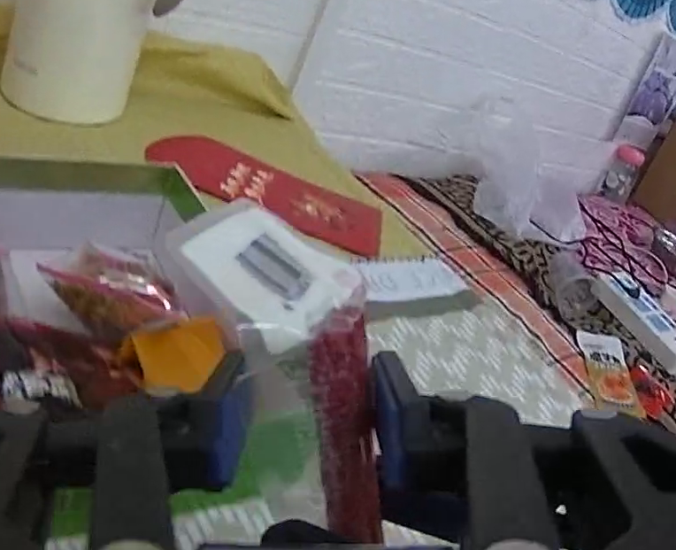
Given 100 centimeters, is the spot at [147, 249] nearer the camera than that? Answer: yes
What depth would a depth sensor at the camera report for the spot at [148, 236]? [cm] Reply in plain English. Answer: The spot at [148, 236] lies at roughly 44.1 centimeters from the camera.
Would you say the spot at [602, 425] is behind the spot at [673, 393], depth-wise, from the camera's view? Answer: no
